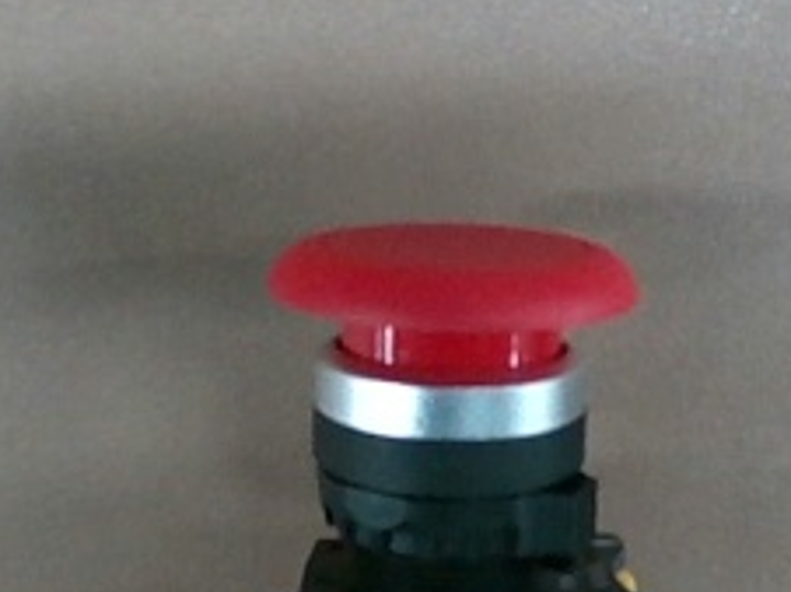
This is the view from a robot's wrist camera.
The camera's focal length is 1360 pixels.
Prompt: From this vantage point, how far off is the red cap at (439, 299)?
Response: 13.4 centimetres

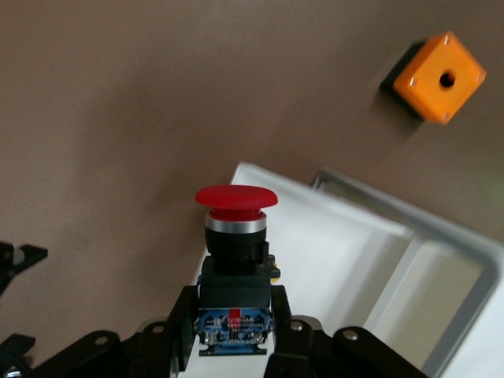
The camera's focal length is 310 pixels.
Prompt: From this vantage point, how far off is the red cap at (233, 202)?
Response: 13.2 centimetres

